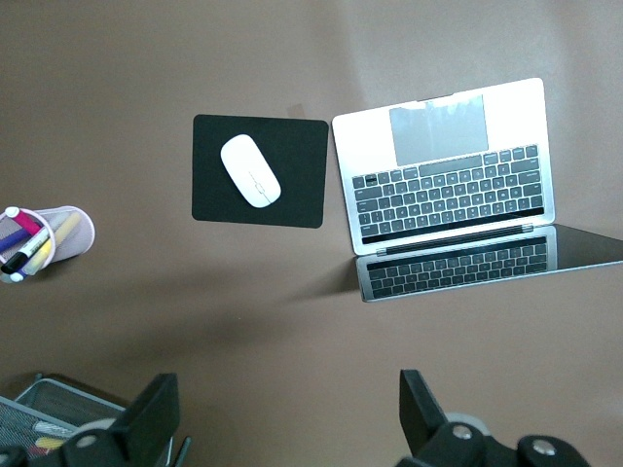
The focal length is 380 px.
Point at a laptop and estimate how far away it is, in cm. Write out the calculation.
Pixel: (446, 175)
Opposite edges: (347, 208), (550, 173)
Apparent size = sqrt((550 - 347)^2 + (208 - 173)^2) = 206 px
True size ≈ 30.0 cm
Depth = focal length * true size / apparent size = 380 * 30.0 / 206 = 55.3 cm
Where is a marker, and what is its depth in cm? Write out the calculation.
Pixel: (12, 211)
Opposite edges: (7, 207), (37, 231)
Apparent size = sqrt((37 - 7)^2 + (231 - 207)^2) = 38 px
True size ≈ 5.2 cm
Depth = focal length * true size / apparent size = 380 * 5.2 / 38 = 52.0 cm
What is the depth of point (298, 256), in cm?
59.3
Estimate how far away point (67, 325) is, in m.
0.636
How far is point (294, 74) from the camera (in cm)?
55.3
